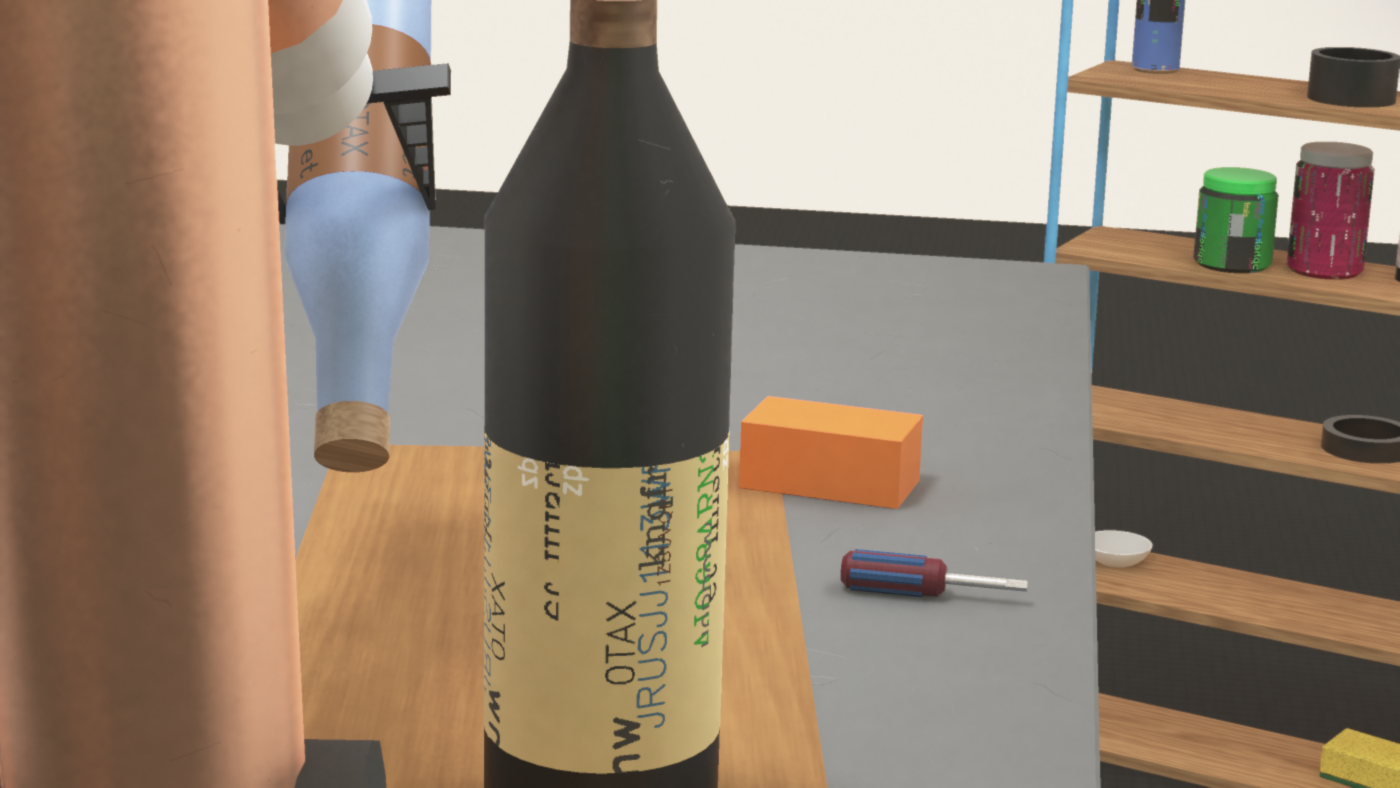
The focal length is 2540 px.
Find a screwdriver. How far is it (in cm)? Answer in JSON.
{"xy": [910, 575], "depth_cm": 117.7}
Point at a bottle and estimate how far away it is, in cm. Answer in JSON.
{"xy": [606, 431], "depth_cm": 86.8}
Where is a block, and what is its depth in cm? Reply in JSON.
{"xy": [831, 452], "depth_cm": 130.1}
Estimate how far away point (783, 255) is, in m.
1.803
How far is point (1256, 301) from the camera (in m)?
4.932
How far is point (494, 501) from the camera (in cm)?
90.0
